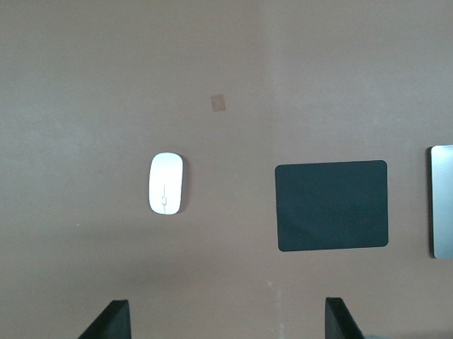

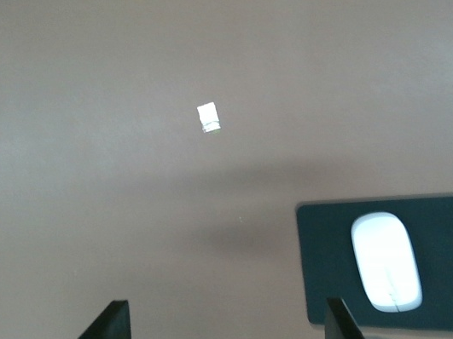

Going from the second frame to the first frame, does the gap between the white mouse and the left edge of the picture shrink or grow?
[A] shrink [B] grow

A

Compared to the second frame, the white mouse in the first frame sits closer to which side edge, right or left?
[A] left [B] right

A

